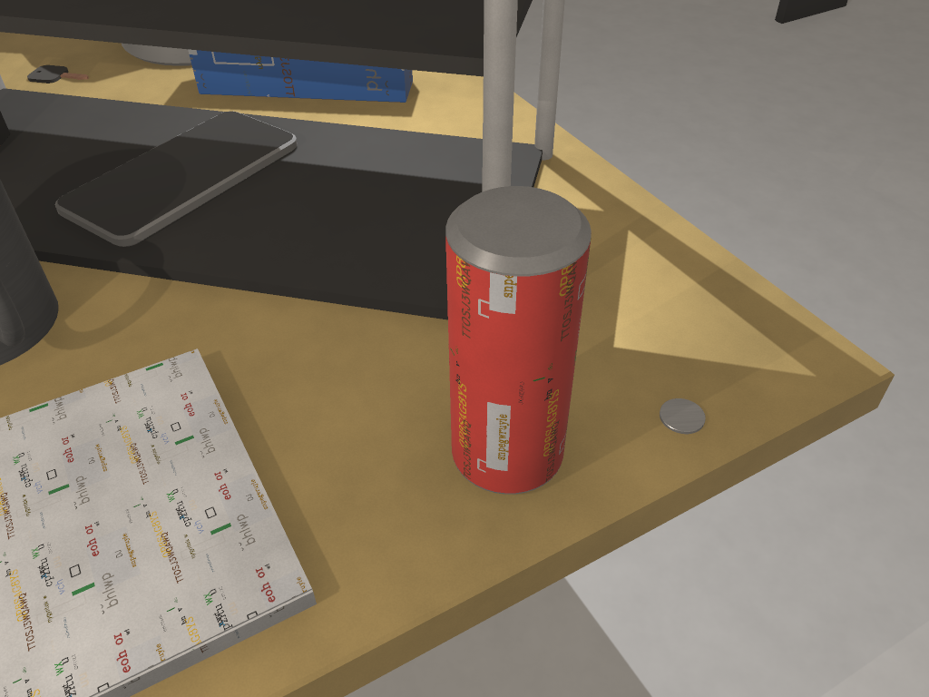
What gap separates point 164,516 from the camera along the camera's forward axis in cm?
34.1

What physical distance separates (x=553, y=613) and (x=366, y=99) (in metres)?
0.729

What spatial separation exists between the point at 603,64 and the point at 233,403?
2136mm

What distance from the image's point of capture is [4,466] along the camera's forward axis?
36.2 centimetres

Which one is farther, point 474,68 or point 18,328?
point 18,328

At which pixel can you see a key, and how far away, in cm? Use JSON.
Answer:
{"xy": [53, 74], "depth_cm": 67.5}

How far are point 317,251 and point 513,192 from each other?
21.3 centimetres

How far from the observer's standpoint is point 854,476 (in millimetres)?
1226

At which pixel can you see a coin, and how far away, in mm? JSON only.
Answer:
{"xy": [682, 416], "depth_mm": 393}

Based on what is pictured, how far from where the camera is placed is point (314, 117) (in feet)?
2.044

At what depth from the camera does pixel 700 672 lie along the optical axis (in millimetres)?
1006

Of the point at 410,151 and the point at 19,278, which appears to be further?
the point at 410,151

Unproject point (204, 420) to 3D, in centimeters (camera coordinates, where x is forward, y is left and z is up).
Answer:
(38.1, 12.5, -3.5)

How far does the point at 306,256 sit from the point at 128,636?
245mm

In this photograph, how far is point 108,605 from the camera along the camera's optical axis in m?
0.312

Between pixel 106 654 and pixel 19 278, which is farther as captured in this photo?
pixel 19 278

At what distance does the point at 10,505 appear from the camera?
346 millimetres

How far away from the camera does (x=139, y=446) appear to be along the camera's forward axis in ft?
1.212

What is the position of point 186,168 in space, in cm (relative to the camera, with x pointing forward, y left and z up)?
(53.8, 18.9, 12.2)
